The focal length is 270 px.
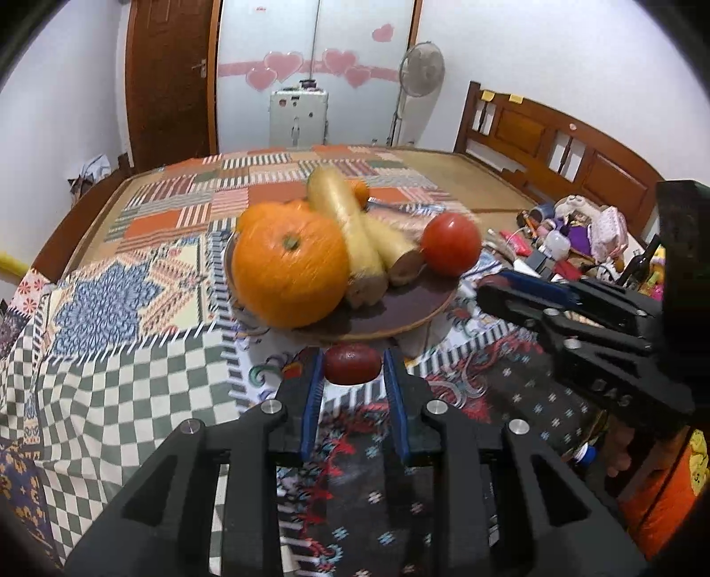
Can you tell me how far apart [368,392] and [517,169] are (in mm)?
1499

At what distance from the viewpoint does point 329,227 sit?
0.474 feet

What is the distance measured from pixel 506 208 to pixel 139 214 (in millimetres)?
1316

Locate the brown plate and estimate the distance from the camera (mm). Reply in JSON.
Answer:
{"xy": [400, 315], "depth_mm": 181}

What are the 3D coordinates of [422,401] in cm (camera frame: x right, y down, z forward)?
(2.1, 3.7, 8.1)

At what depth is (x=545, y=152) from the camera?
0.973 metres

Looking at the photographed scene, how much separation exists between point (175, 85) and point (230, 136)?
3.131ft

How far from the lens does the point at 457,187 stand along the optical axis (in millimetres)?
1003

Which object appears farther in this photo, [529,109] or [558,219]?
[529,109]

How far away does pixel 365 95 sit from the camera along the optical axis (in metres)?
1.768

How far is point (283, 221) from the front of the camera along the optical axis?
135mm

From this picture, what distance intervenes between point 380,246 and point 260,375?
0.404 feet

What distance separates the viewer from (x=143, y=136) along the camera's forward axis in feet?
5.469

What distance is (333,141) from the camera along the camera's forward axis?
6.441 feet

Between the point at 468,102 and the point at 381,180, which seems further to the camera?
the point at 468,102

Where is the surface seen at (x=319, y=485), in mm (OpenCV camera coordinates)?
(-18, 100, 109)

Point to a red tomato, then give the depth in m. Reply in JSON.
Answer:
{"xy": [451, 244], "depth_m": 0.182}

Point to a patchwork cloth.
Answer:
[111, 355]

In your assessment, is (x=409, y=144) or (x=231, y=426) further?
(x=409, y=144)

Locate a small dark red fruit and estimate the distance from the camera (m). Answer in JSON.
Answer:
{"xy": [352, 364], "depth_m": 0.113}

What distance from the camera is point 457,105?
4.690ft
